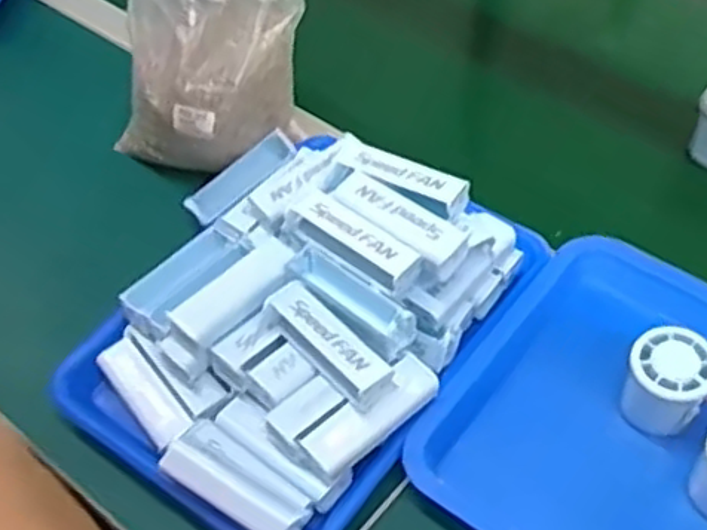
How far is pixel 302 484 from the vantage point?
1.920 ft

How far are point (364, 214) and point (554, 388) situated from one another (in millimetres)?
191

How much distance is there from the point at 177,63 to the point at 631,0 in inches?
23.50

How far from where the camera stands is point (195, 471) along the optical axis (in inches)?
22.63

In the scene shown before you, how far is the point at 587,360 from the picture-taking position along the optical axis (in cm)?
66.2

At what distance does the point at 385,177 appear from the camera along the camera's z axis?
2.148 ft

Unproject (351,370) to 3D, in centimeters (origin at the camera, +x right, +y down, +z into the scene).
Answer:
(-0.2, 7.0, 58.4)

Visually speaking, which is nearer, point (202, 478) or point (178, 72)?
point (202, 478)

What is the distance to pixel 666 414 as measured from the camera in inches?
23.64

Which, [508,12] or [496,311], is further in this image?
[508,12]

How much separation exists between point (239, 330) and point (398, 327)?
0.380ft

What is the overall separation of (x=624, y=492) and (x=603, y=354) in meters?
0.10

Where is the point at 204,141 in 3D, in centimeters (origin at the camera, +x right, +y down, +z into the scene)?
(-12.6, -10.4, 76.1)

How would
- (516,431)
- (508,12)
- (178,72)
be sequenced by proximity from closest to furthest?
(516,431), (178,72), (508,12)

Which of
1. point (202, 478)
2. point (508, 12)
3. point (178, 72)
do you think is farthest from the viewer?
point (508, 12)

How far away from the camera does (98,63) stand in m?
0.99

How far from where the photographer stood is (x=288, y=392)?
612 mm

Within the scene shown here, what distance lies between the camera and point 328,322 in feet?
1.99

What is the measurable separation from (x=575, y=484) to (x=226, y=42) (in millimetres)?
463

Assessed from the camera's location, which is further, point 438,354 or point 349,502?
point 438,354

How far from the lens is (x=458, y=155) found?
4.738 ft

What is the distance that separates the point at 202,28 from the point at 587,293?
380 millimetres

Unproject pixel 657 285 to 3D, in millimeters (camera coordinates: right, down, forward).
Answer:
(232, 16, 678)
